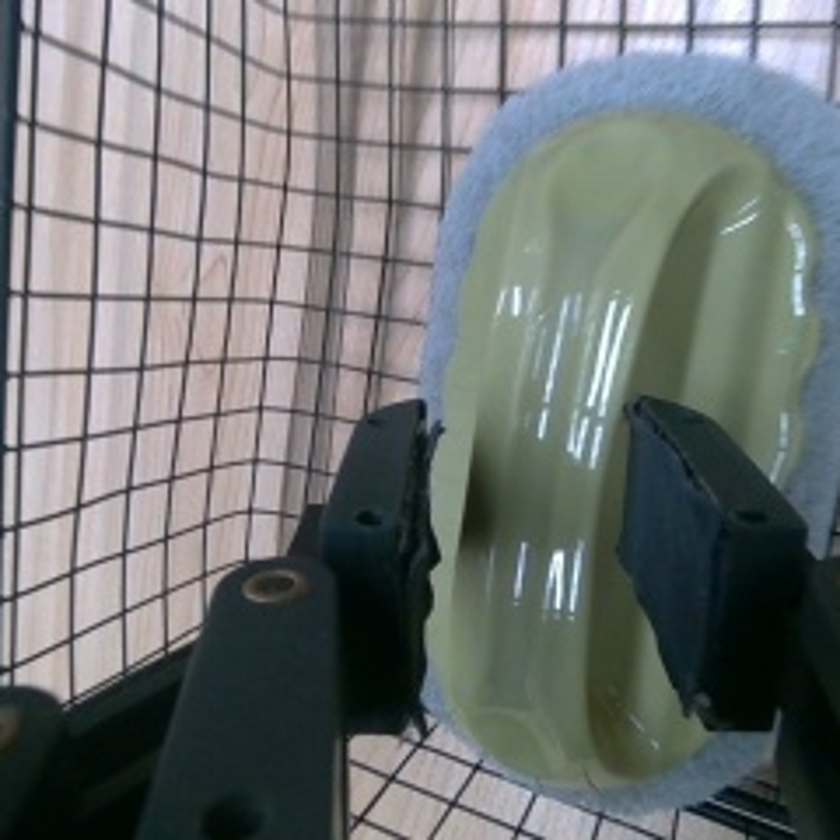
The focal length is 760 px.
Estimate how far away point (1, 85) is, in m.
0.108
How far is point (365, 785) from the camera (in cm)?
19.8
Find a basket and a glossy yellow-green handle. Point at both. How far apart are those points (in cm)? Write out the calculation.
Basket: pixel (257, 351), depth ≈ 19.5 cm
Glossy yellow-green handle: pixel (638, 274), depth ≈ 9.1 cm
Gap across the image ≈ 7.2 cm
Depth gap = 19.5 − 9.1 = 10.4 cm
Straight-line distance = √(gap across the image² + depth gap²) = √(7.2² + 10.4²) = 12.6 cm
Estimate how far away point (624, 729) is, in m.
0.103
